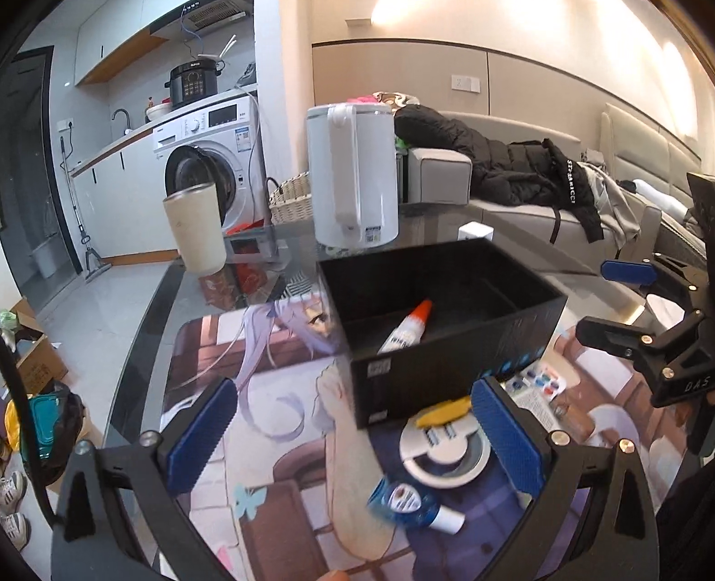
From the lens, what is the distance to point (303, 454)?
0.529 ft

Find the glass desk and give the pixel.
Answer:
[143,340]

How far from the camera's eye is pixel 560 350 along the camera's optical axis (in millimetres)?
220

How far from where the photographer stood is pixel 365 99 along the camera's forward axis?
116.5 centimetres

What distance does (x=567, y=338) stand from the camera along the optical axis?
0.761 ft

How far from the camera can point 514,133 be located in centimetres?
123.0

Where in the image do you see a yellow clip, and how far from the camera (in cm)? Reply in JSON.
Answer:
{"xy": [443, 411], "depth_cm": 15.9}

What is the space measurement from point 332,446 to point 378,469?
0.035 m

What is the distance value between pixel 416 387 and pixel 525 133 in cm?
170.9

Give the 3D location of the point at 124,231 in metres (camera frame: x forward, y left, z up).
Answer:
(1.399, 1.607, 0.419)

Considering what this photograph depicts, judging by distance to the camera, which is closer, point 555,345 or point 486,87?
point 555,345

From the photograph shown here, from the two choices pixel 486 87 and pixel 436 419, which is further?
pixel 486 87

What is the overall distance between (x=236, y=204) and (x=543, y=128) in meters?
1.780

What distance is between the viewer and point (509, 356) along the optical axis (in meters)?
0.185

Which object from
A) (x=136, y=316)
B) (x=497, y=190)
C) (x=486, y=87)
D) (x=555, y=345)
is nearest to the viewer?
(x=555, y=345)

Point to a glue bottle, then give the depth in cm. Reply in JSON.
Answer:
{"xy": [405, 329], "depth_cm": 23.1}

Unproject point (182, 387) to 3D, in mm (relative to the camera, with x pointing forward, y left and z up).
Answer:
(206, 158, -86)

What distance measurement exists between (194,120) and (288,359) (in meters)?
1.294

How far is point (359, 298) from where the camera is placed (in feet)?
0.848

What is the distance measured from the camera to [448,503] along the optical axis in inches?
4.94
